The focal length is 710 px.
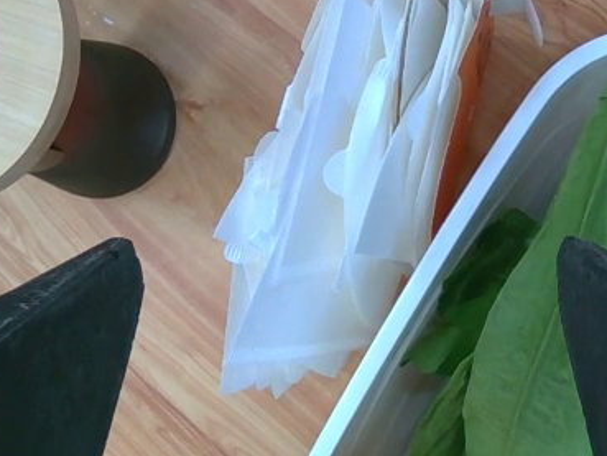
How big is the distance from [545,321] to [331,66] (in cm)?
13.6

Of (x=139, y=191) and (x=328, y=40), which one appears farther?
(x=139, y=191)

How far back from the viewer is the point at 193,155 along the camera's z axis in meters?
0.411

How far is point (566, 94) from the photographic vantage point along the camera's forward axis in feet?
0.966

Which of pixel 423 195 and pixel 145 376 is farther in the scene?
pixel 145 376

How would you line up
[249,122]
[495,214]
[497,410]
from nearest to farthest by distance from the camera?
[497,410] → [495,214] → [249,122]

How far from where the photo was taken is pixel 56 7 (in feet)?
0.885

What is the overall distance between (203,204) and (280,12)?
11.9cm

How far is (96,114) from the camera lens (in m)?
0.342

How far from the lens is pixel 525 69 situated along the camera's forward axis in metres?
0.363

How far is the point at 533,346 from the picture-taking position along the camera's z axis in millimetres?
291

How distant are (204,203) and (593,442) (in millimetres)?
307

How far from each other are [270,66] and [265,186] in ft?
0.453

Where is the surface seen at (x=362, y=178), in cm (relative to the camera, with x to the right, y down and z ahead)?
(2.4, -2.0, 28.1)

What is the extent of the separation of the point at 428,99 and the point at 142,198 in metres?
0.209

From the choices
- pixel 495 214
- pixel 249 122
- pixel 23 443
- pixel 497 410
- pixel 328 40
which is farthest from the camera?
pixel 249 122

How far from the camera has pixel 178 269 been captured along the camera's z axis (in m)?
0.413

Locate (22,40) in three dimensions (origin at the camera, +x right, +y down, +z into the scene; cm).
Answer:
(-10.8, -7.2, 27.3)

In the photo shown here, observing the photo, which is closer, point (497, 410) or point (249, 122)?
point (497, 410)

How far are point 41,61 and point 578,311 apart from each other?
0.220m

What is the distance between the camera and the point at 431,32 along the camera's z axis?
26.8 cm

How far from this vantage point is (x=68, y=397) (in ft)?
0.386

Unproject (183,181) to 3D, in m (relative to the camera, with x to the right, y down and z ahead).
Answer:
(-0.068, -0.027, 0.413)
